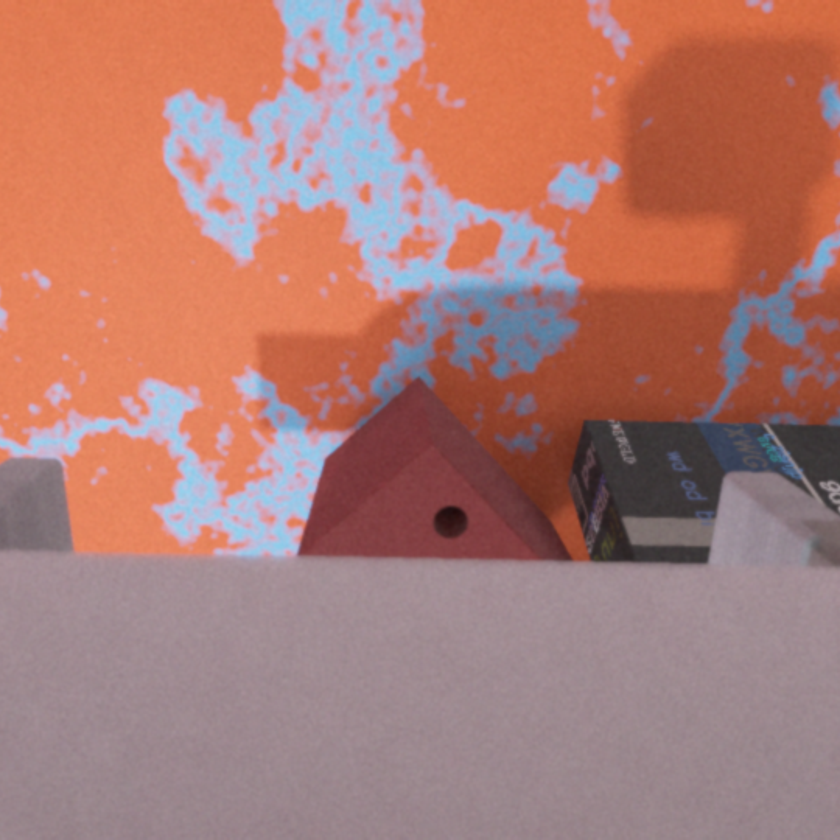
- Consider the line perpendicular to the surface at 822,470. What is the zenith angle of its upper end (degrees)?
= 68
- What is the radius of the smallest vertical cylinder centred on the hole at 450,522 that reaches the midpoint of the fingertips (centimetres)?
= 2
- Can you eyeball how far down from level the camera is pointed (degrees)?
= 74
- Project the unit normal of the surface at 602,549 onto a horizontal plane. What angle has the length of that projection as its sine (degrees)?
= 90
